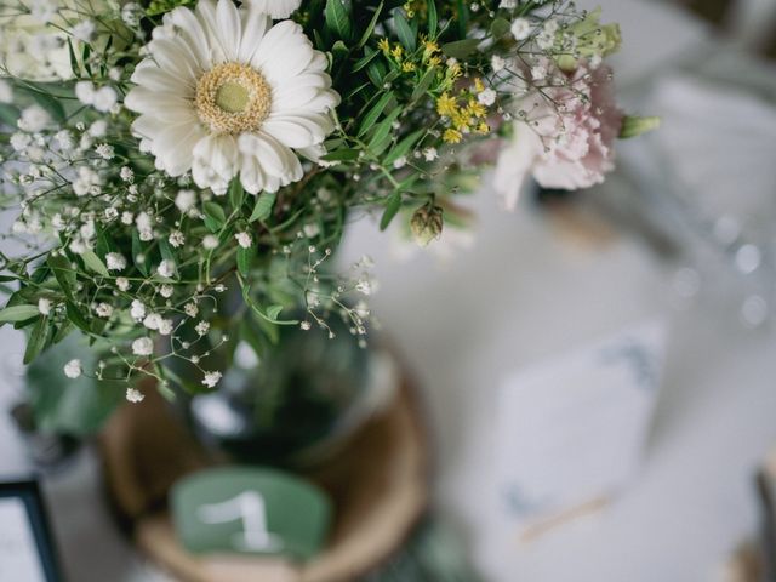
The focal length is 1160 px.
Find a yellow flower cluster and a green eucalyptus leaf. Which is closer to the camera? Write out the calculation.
Yellow flower cluster: at (463, 113), depth ~ 46.8 cm
Green eucalyptus leaf: at (69, 393), depth ~ 61.8 cm
Comparison: 46.8 < 61.8
Answer: yellow flower cluster
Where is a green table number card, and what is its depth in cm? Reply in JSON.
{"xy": [250, 513], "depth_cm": 67.0}
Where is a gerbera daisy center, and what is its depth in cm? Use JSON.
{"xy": [233, 98], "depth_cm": 47.3}
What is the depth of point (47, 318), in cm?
48.4
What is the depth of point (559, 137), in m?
0.49
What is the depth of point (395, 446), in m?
0.77
